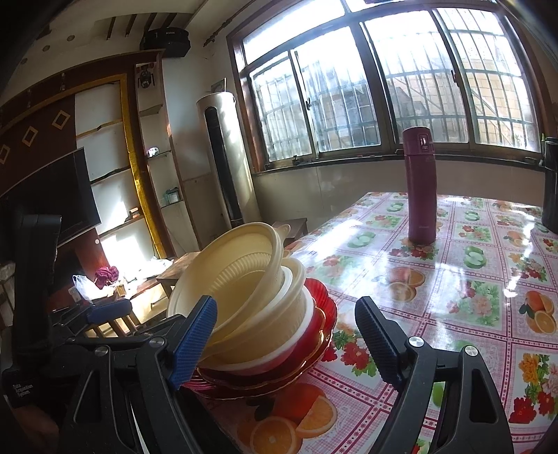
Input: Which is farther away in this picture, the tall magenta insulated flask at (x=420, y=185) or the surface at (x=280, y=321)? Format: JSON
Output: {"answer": "tall magenta insulated flask at (x=420, y=185)"}
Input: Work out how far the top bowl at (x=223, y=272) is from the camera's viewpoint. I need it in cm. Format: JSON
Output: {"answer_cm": 25.4}
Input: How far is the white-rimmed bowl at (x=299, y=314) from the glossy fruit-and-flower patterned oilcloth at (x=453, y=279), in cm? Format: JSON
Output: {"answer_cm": 25.2}
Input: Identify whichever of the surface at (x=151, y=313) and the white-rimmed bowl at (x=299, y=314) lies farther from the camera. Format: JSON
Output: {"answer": "surface at (x=151, y=313)"}
